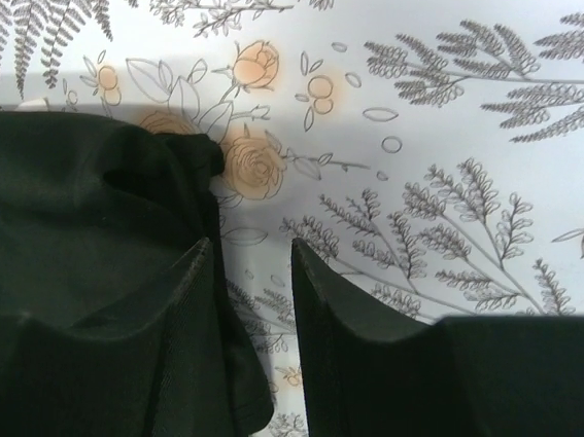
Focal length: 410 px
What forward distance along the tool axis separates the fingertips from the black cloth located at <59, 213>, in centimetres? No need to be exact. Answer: 2 centimetres.
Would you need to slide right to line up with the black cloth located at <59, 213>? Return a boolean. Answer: False
